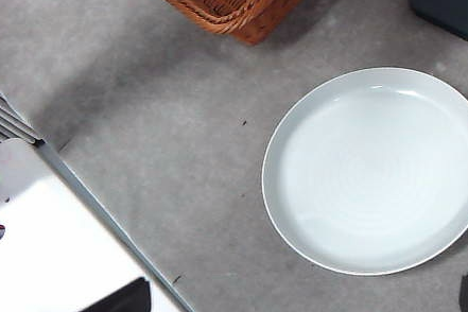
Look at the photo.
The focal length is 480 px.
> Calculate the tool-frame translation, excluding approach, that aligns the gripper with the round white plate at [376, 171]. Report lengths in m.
0.058 metres to the right; 0.068 metres down.
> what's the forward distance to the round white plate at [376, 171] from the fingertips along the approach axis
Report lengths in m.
0.268 metres.
